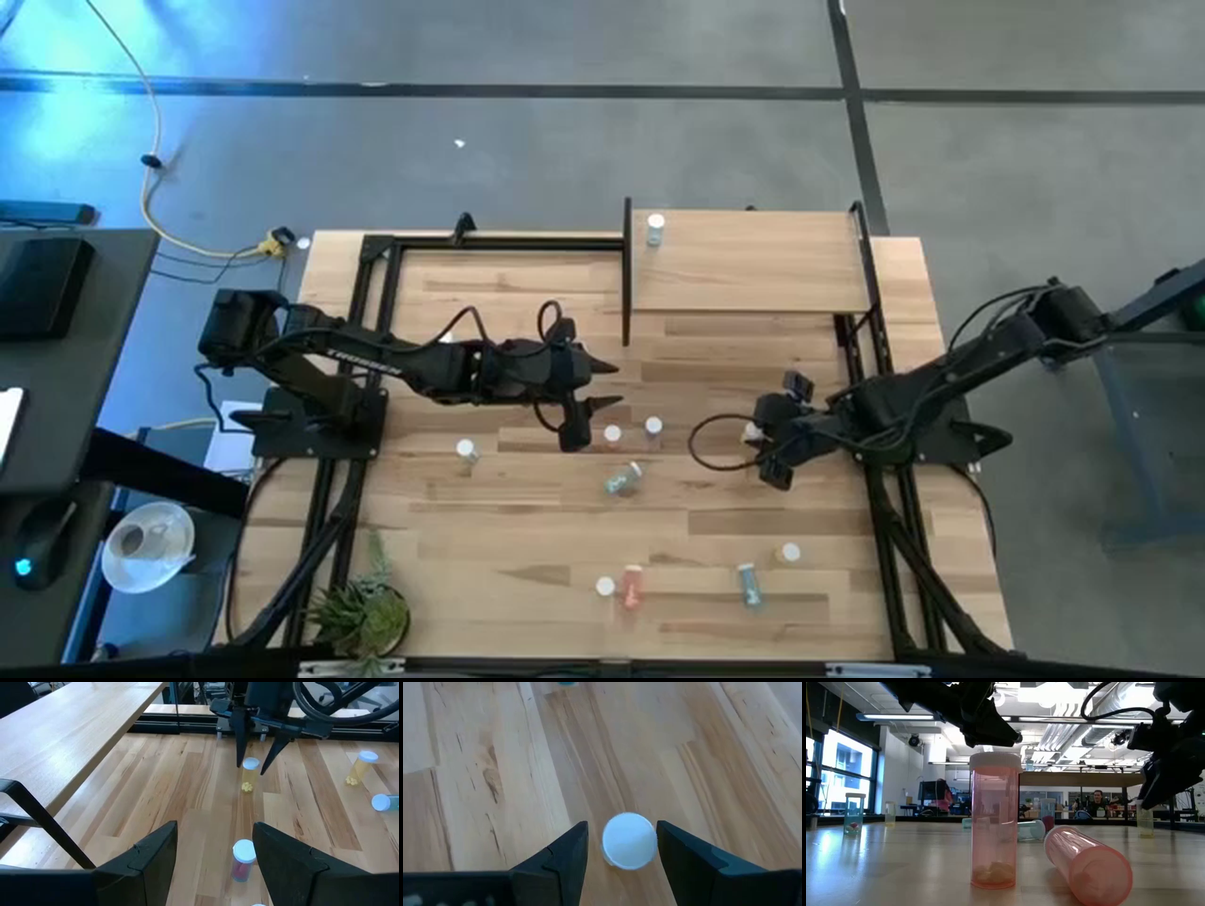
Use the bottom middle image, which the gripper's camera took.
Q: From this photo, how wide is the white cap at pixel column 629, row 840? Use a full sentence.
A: From the image, the width of the white cap at pixel column 629, row 840 is estimated at 2.6 cm.
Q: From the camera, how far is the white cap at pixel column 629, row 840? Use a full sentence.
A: The estimated depth of the white cap at pixel column 629, row 840 from the camera is 9.4 cm.
